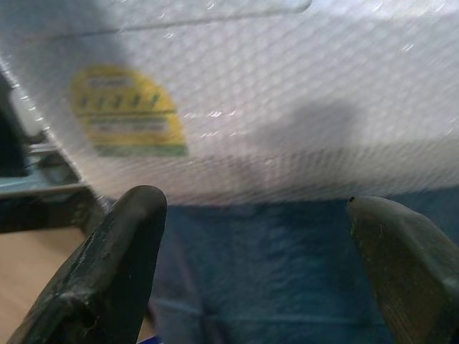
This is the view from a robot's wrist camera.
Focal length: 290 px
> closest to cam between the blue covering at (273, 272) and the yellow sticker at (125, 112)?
yellow sticker
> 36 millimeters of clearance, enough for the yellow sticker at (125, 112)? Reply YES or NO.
NO.
